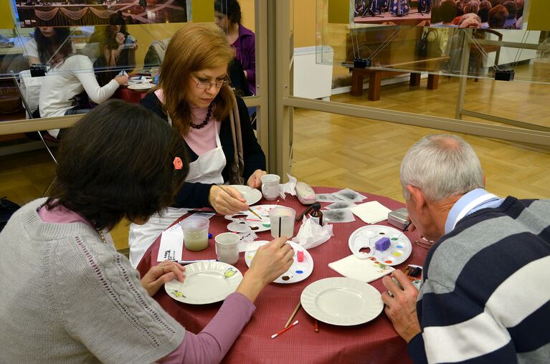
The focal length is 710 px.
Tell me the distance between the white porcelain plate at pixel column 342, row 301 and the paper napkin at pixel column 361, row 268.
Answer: around 15 cm
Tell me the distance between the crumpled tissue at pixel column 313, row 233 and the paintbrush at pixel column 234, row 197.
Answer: around 26 cm
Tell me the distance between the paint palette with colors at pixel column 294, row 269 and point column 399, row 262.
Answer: around 26 cm
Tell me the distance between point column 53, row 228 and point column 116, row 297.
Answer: around 19 cm
